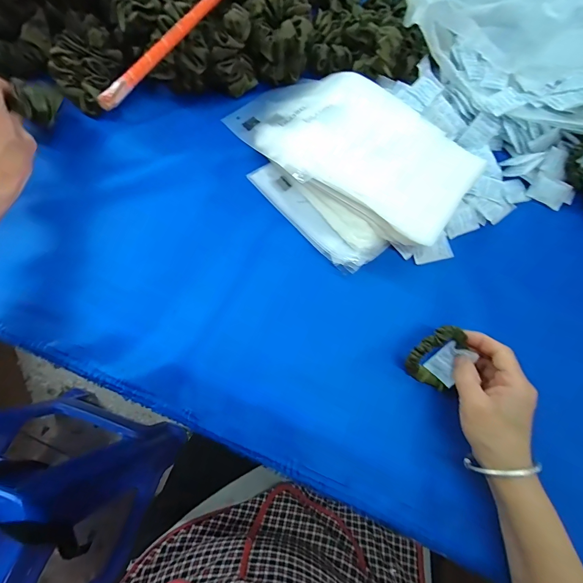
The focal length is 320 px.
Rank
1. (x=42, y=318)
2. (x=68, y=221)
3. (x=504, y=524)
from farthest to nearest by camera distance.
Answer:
(x=68, y=221), (x=42, y=318), (x=504, y=524)

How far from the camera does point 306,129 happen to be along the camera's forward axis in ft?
1.280

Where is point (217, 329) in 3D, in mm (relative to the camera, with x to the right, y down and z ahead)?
(-83, 43, 361)

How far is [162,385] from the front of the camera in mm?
327

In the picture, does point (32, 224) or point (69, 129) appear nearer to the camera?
point (32, 224)

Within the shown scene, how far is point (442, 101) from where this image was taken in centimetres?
42.4

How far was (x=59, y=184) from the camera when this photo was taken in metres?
0.390

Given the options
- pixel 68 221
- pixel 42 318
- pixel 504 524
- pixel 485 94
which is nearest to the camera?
pixel 504 524

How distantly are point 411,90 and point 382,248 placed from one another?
0.744ft

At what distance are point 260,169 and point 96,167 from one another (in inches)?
8.08

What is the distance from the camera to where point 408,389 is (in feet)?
1.133

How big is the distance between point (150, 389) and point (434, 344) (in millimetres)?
288

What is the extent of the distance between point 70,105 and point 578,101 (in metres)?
0.645

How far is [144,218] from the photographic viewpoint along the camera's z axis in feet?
1.288

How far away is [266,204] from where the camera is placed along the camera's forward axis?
0.400m

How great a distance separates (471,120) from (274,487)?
570 mm

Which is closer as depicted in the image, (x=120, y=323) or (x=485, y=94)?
(x=120, y=323)

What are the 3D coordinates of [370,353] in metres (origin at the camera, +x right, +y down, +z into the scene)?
(0.091, 0.071, 0.369)

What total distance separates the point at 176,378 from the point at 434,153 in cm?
38.6

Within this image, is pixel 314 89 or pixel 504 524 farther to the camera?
pixel 314 89

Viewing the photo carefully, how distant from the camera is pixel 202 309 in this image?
0.369m

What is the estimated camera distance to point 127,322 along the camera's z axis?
354 mm

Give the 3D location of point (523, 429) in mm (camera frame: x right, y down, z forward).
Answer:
(205, 122, 283)
